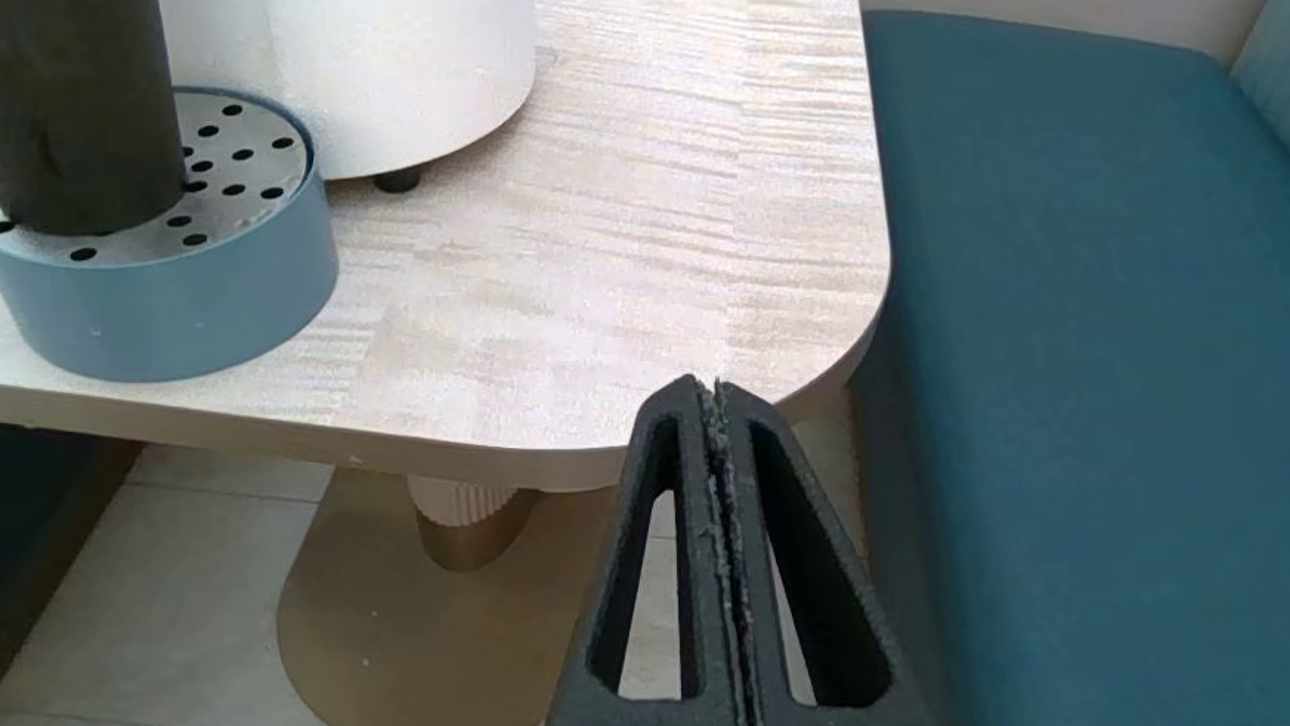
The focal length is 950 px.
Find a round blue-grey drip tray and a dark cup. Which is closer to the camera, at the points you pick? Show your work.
Round blue-grey drip tray: at (157, 290), depth ≈ 31.1 cm
Dark cup: at (31, 67), depth ≈ 27.2 cm
Depths: 27.2 < 31.1
Closer to the camera: dark cup
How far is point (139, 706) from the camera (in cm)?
103.6
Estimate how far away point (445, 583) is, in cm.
116.7
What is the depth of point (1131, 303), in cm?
89.3
